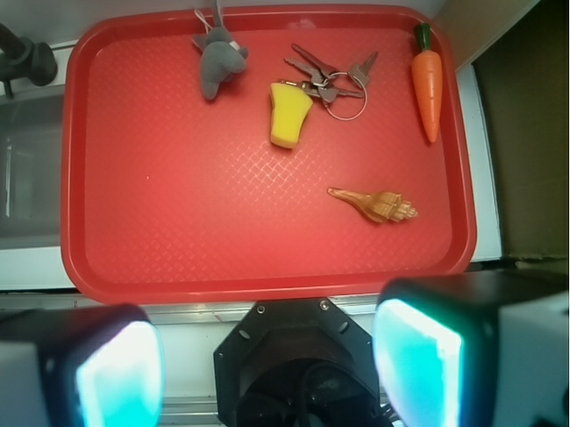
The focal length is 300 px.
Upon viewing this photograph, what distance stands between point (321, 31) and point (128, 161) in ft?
0.798

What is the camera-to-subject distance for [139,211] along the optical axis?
11.11 inches

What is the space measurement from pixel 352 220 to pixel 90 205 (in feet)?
0.847

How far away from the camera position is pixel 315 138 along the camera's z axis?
0.294 m

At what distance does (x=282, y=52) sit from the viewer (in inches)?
11.87

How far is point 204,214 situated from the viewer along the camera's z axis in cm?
28.4

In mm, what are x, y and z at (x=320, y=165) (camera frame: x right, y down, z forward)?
(49, -51, 291)

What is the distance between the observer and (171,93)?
0.293 metres

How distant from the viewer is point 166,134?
0.947 ft

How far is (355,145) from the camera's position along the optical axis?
0.294 m

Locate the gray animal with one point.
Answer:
(217, 58)

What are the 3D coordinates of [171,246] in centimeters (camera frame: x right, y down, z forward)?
(-9.5, 2.8, 28.0)

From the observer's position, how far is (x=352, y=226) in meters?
0.288

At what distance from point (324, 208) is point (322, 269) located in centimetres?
5.9
